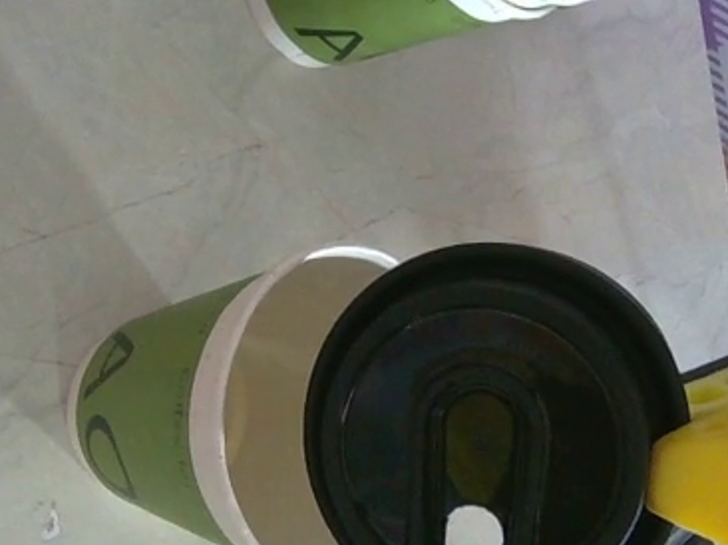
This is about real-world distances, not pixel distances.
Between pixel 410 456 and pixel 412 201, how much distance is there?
224mm

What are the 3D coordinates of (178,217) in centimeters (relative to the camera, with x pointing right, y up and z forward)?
(-6.8, 2.0, 29.2)

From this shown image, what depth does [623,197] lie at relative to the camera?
1.715 ft

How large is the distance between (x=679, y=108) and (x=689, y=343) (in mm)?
182

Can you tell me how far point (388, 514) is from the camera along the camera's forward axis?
0.169m

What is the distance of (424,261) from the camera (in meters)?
0.173

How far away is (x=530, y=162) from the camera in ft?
1.480

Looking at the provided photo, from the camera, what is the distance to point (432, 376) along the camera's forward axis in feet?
0.555

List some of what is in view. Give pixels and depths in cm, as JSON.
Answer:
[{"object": "round black plastic lid", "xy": [474, 426], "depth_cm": 16.7}]

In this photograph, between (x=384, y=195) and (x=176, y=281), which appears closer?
(x=176, y=281)

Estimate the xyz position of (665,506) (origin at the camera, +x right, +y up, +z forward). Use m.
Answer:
(0.063, -0.049, 0.157)

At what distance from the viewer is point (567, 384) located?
16.2 centimetres

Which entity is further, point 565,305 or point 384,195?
point 384,195

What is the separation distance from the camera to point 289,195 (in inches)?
12.93

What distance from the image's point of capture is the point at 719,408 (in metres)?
0.168

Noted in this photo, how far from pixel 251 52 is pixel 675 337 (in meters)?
0.382

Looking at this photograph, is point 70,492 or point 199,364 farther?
point 70,492

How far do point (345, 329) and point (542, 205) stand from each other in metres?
0.305
